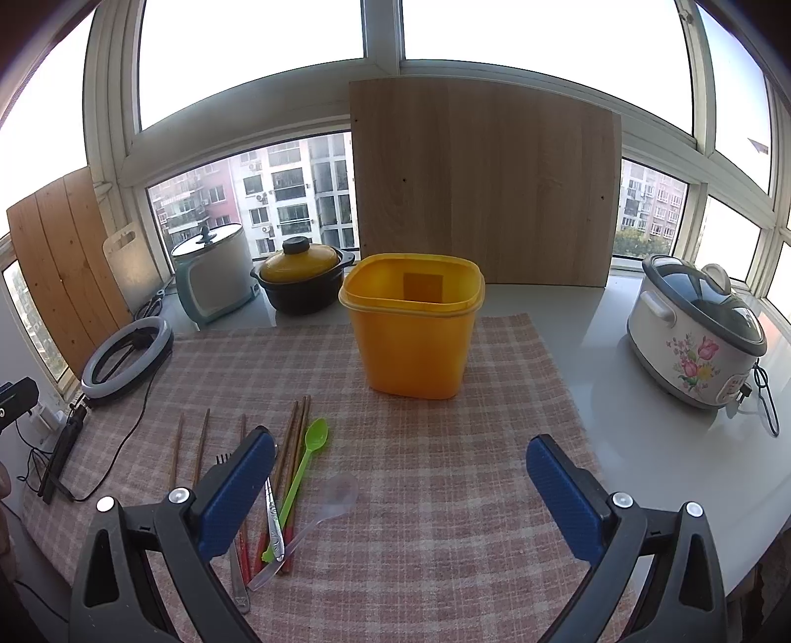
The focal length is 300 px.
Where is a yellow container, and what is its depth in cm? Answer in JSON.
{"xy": [413, 341], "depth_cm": 29.9}
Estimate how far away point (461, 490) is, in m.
0.270
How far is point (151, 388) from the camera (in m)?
0.387
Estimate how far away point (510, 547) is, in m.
0.216
